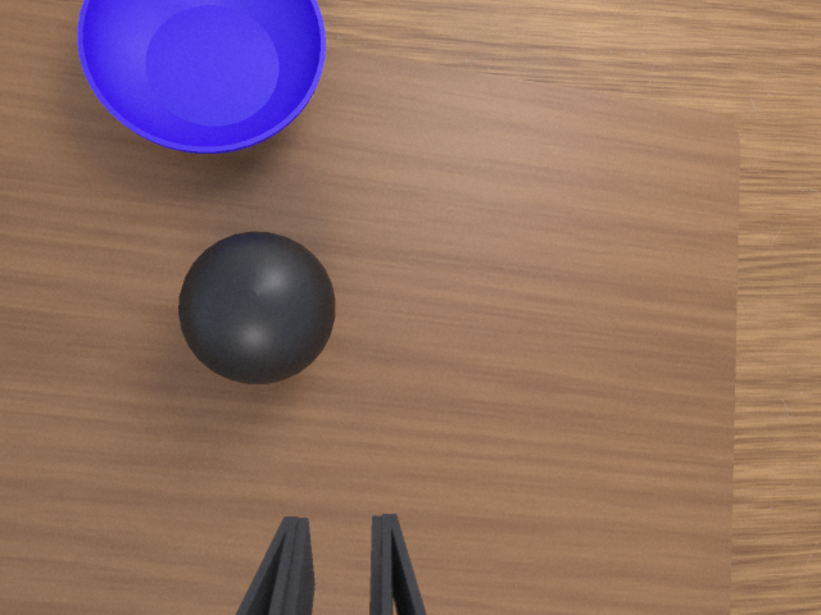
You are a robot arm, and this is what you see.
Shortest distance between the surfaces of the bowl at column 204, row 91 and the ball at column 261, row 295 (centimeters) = 4.1
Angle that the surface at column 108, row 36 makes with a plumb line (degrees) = 42
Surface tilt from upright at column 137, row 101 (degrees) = 51
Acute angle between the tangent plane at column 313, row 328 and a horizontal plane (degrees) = 54
